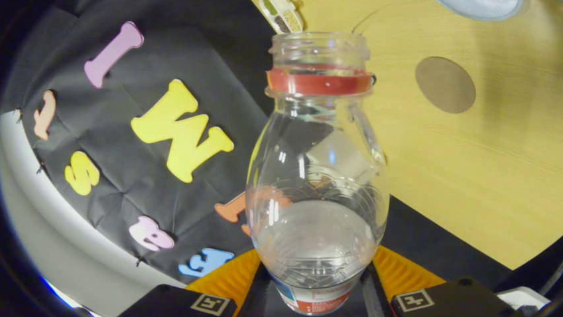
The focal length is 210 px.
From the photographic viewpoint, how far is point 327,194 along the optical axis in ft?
0.24

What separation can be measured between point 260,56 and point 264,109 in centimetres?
22.2

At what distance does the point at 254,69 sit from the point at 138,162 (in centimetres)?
59.2

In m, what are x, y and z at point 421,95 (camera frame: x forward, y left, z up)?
(0.259, -0.208, 0.110)

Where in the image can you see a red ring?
(319,82)

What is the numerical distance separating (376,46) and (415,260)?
937 mm

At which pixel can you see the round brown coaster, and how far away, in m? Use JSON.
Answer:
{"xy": [445, 85], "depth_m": 0.203}

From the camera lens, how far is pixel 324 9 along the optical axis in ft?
0.93

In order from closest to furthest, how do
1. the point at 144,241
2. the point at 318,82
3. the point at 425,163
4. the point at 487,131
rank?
the point at 318,82 → the point at 487,131 → the point at 425,163 → the point at 144,241

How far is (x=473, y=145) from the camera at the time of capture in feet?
0.71

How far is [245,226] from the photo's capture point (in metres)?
0.87

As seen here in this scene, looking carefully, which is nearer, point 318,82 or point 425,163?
point 318,82

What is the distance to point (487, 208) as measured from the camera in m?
0.25

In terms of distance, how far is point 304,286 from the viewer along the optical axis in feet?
0.29

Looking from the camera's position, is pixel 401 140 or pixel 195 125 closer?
pixel 401 140

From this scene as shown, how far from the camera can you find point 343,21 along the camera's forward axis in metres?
0.28

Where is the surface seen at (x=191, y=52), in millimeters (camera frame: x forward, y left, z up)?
(602, 326, 409)

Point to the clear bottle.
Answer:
(316, 190)

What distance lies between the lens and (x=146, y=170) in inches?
28.20

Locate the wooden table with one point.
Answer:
[518, 177]

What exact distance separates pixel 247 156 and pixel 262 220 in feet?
2.29
